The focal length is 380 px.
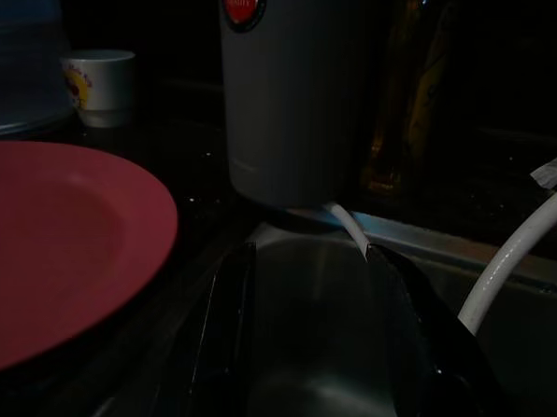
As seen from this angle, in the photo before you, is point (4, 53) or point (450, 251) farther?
point (4, 53)

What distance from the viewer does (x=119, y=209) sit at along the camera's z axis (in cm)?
30.0

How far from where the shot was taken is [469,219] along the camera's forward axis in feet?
1.052

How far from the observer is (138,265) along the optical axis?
0.246 metres

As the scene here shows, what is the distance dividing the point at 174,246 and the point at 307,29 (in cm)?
17.3

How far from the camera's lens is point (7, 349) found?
189mm

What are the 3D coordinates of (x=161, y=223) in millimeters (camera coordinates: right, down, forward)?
(-87, 11, 279)

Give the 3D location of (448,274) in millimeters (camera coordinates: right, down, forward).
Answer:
(137, 53, 304)

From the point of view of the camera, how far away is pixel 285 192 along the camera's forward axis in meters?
0.321

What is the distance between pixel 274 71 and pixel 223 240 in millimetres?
139

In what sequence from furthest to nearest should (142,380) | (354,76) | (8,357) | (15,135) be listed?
1. (15,135)
2. (354,76)
3. (142,380)
4. (8,357)

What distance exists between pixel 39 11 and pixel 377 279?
507 millimetres

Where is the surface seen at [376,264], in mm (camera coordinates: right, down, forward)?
(26, 15, 103)

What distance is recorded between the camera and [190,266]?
0.275 metres

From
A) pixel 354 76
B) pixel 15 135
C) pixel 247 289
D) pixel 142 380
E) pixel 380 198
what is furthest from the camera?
pixel 15 135

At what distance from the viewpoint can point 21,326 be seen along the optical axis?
0.202 metres

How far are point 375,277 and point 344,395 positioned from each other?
0.317 meters

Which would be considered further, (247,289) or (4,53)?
(4,53)

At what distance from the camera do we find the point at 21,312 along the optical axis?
210mm

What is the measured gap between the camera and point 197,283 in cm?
28.1

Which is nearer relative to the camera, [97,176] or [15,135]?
[97,176]

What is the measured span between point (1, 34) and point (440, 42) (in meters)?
0.440

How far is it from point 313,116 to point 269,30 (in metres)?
0.068
